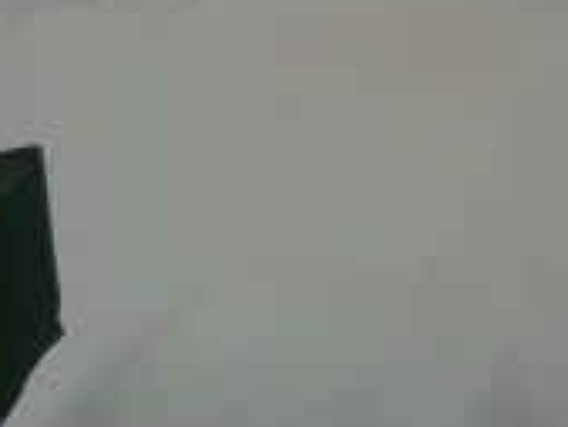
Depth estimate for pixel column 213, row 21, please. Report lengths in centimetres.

31.7 cm

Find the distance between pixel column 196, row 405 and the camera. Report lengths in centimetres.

19.2 cm

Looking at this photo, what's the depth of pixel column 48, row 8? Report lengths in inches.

13.0 in

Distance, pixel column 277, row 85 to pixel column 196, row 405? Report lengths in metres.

0.135 m

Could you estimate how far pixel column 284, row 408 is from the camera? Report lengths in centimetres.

19.0 cm

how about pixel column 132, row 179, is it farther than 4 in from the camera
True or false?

true

